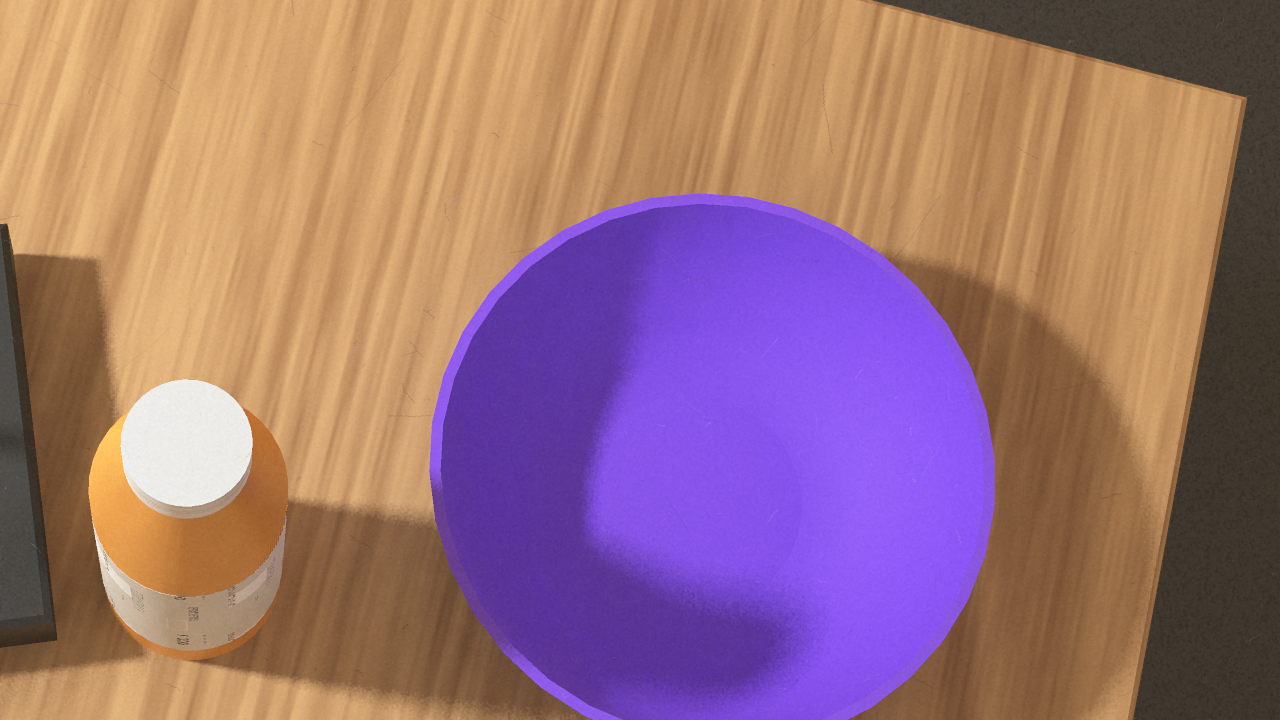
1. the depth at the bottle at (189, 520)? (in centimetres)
77.0 cm.
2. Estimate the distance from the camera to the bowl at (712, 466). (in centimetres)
92.1 cm.
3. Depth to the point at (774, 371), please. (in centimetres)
92.7 cm.
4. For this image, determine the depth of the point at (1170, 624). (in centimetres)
188.4 cm.
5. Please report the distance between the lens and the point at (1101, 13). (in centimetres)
197.8 cm.
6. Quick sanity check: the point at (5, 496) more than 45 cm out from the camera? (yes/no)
Yes.
